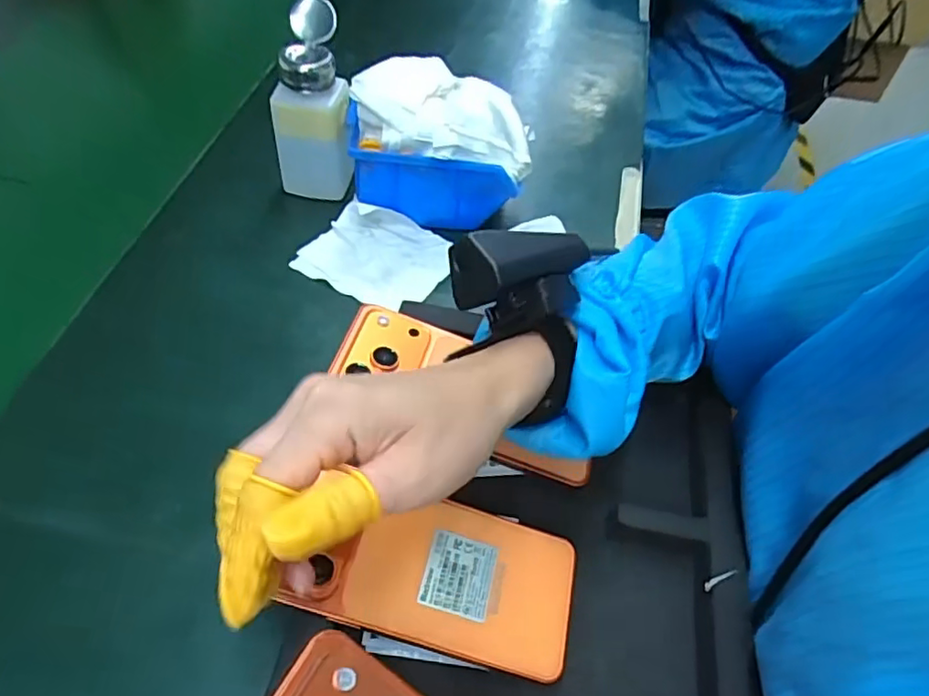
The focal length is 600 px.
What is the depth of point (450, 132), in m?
0.44
